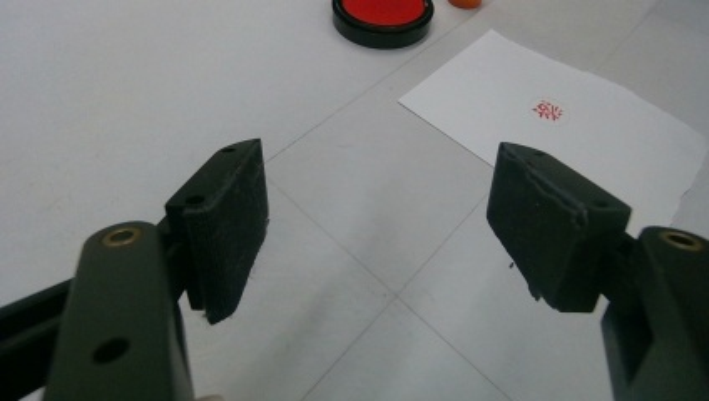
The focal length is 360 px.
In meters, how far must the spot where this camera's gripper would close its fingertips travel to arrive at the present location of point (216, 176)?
0.043

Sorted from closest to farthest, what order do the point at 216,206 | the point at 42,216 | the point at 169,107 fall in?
the point at 216,206
the point at 42,216
the point at 169,107

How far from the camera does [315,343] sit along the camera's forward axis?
0.463 feet

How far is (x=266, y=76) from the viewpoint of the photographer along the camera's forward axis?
219 millimetres

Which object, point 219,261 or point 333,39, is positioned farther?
point 333,39

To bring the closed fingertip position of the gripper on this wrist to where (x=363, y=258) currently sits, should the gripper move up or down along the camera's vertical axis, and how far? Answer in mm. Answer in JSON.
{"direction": "down", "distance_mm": 30}

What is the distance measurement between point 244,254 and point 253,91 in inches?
5.68

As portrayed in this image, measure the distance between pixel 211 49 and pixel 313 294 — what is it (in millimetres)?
172

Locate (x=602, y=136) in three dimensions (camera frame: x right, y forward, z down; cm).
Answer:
(14.2, 20.6, -3.7)

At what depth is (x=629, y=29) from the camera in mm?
262

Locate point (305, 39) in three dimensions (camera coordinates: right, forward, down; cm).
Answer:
(-3.3, 23.9, -10.7)

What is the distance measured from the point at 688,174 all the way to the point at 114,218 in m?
0.291

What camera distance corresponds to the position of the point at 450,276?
15.8cm

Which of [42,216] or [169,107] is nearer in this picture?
[42,216]

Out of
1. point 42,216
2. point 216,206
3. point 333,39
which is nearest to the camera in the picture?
point 216,206

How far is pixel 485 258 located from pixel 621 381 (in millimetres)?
98

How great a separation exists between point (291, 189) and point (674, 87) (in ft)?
0.820

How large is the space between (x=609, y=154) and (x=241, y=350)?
21.0cm

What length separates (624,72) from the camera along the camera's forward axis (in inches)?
9.29

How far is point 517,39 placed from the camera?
0.822 ft

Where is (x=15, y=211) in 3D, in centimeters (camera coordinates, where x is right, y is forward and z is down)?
(-15.3, 16.3, 0.5)

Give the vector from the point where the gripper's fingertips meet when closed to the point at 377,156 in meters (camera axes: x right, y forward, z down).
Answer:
(0.007, 0.084, -0.019)

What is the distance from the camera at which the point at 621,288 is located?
72 millimetres

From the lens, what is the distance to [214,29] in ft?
0.785

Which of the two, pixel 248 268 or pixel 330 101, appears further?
pixel 330 101

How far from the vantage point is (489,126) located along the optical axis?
20.6cm

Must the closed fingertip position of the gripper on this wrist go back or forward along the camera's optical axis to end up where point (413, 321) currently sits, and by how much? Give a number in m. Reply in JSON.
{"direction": "forward", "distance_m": 0.040}
